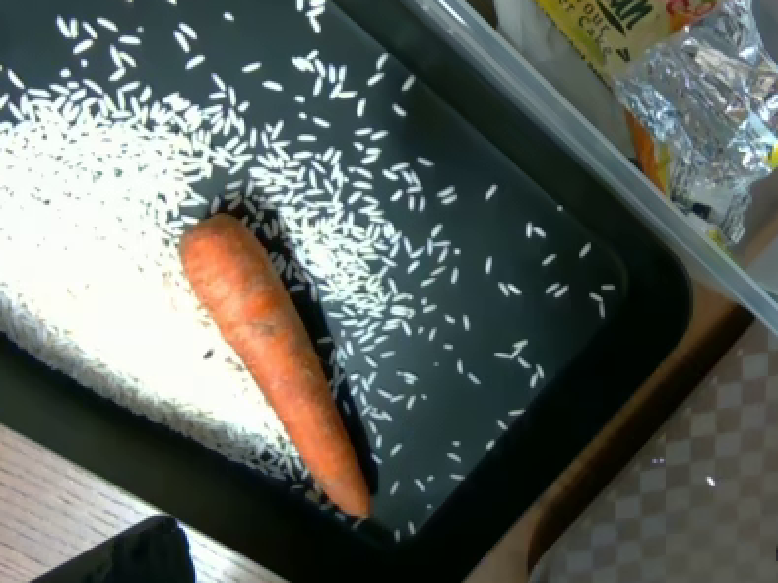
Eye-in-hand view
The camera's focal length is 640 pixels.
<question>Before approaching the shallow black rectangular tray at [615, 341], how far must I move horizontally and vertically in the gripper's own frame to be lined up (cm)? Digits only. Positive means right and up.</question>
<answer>[5.8, -5.5]</answer>
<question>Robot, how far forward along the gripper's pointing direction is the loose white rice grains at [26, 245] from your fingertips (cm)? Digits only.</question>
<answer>14.8</answer>
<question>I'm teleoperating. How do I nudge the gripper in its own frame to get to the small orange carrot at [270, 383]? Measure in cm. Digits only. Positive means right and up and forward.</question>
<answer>[-7.8, -5.3, 13.3]</answer>
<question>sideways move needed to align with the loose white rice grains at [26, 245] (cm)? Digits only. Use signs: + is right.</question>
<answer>-16.5</answer>
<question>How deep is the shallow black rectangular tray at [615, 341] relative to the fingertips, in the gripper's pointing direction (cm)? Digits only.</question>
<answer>17.1</answer>
